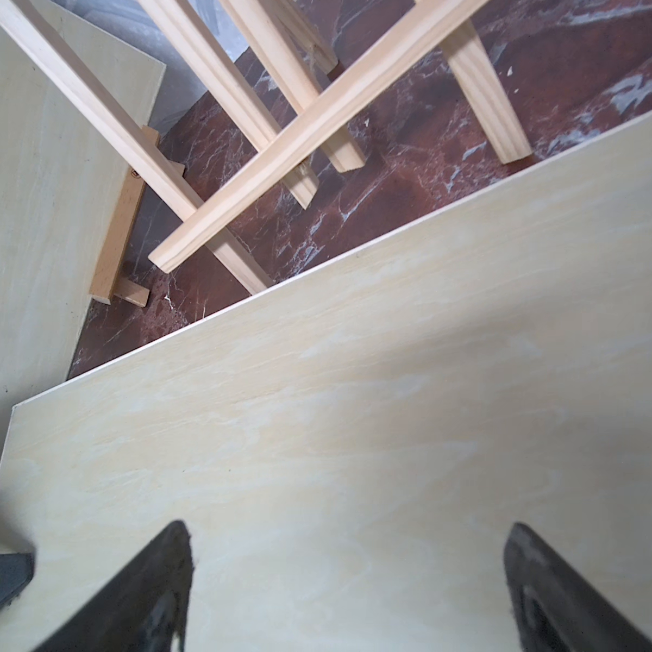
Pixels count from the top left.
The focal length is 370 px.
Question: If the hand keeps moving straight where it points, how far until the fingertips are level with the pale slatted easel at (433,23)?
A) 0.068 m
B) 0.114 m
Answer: B)

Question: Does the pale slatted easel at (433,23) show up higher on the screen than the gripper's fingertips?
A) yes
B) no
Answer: A)

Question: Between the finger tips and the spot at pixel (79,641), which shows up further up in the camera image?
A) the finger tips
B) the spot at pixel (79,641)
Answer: A)

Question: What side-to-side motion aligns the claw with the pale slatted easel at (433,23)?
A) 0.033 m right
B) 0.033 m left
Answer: A)

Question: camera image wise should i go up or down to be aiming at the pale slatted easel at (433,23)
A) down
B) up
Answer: B)

